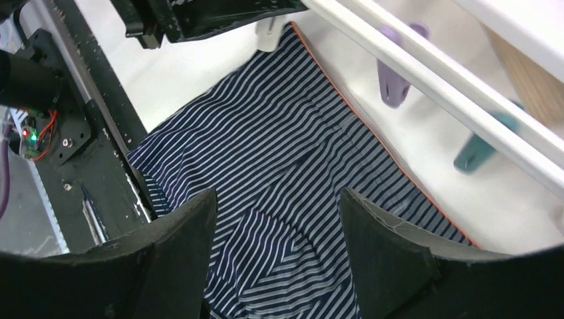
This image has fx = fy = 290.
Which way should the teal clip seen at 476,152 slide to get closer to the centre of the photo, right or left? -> Left
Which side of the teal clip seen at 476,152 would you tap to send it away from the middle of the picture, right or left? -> Left
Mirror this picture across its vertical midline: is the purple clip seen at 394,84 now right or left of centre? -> Left
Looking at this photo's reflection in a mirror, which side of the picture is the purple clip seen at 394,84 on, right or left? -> Left
